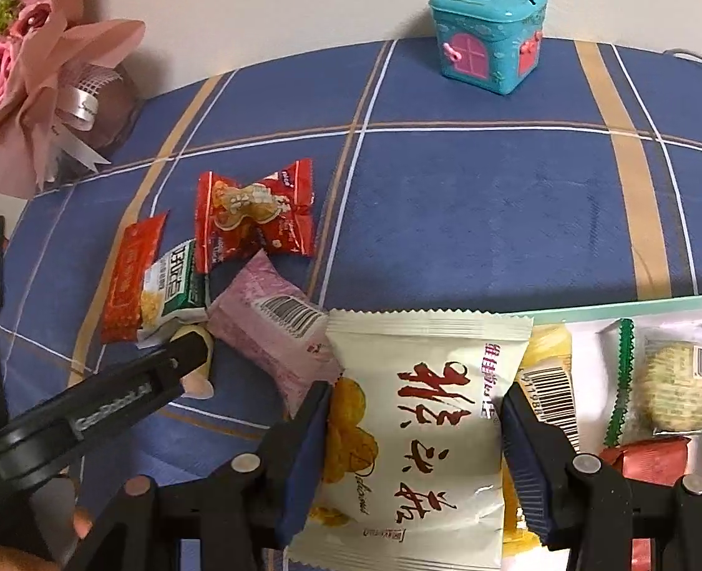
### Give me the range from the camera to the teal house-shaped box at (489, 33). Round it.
22 cm.

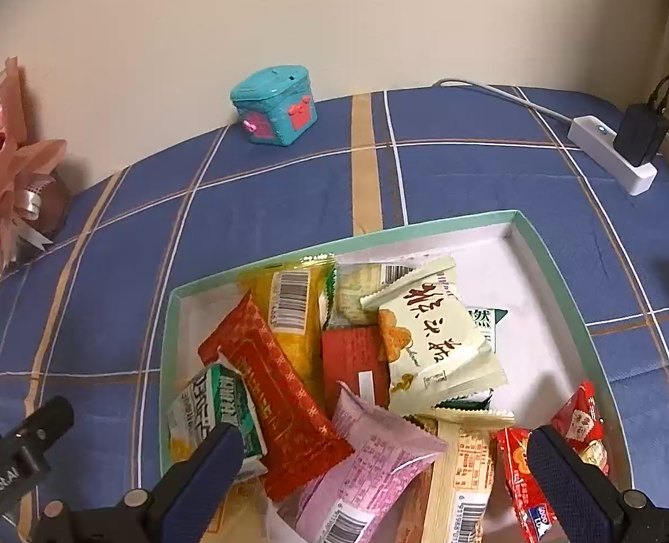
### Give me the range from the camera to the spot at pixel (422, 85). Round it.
44 cm.

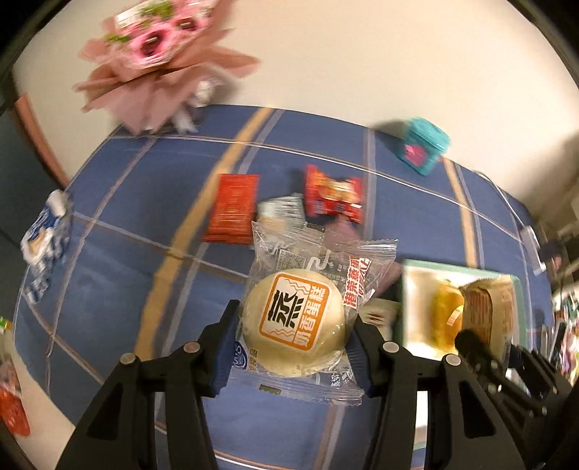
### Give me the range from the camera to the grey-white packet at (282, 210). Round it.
27 cm.

